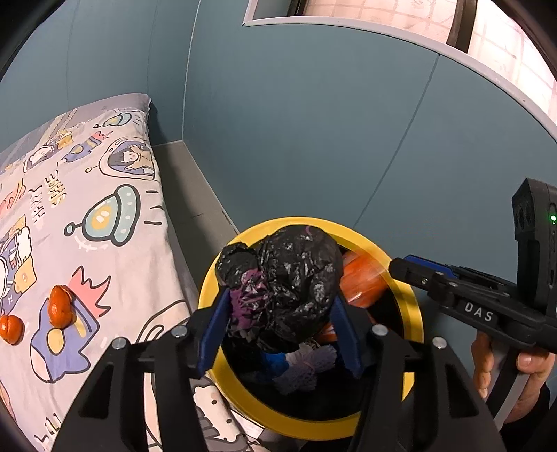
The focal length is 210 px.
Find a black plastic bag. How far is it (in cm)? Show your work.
Location: (283, 295)
Opposite edges: (232, 300), (339, 278)
Span in pixels = √((339 - 232)² + (300 - 278)²) = 109 px
Real span ≈ 5.8 cm
Depth = focal length × real span / span in pixels = 210 × 5.8 / 109 = 11.2 cm
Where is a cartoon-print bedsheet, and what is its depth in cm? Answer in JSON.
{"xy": [97, 251], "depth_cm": 24.6}
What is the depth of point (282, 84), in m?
0.464
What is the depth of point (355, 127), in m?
0.353
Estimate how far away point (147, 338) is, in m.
0.197
